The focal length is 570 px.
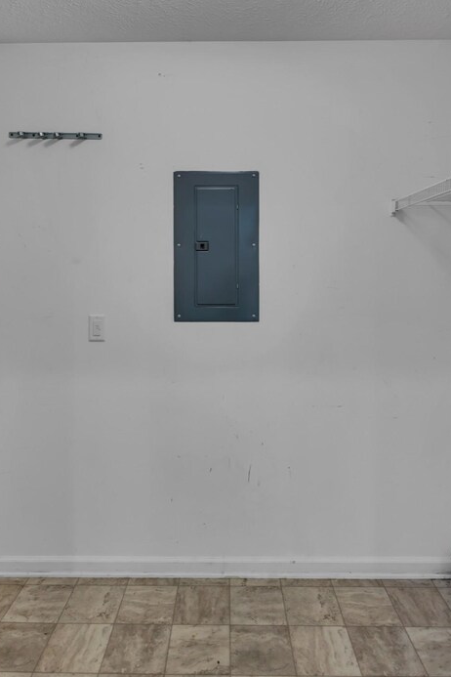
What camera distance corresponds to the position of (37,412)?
2.54 meters

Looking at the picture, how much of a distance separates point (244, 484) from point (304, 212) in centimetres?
122

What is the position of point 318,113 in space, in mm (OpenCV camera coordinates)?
(407, -979, 2395)

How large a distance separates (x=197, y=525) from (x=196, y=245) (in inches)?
48.3

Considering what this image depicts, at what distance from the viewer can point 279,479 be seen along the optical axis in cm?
256

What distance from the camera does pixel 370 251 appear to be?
245 cm

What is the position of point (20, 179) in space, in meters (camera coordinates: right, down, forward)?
(-0.90, -0.70, 2.43)

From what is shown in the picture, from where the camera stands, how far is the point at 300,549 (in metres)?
2.58

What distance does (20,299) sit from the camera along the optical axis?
8.17 ft

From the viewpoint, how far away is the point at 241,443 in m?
2.55

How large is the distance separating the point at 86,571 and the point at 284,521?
899 millimetres

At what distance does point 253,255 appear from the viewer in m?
2.45

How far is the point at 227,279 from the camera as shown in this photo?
2.46m

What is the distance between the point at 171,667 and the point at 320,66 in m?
2.38

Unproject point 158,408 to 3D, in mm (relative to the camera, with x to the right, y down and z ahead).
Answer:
(-296, 305, 2535)

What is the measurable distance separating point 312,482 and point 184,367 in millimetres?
758

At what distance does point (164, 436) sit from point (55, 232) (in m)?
1.02

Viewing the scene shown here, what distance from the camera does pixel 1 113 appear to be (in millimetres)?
2395
